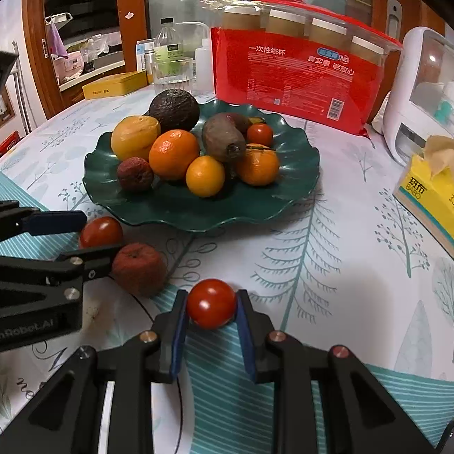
> Is it wrong to say the wrinkled round red fruit at pixel x=136, y=175 isn't to the right of the tomato at pixel x=211, y=301?
no
> From the camera's view, which side of the wrinkled round red fruit at pixel x=136, y=175 faces away from the tomato at pixel x=211, y=301, left or right, so a sideways reach there won't hit the tomato at pixel x=211, y=301?
left
> With a dark bar growing down from the image's top, would the orange at pixel x=174, y=150 stay uncovered longer than the tomato at pixel x=211, y=301?
no
